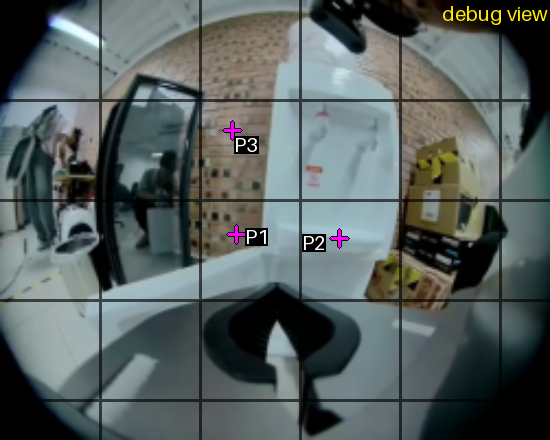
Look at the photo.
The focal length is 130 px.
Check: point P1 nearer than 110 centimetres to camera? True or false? True
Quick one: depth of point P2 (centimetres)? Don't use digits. Twenty-one centimetres
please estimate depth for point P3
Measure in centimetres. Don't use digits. Sixty-one centimetres
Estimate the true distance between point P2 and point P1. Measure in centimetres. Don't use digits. Fifty-eight centimetres
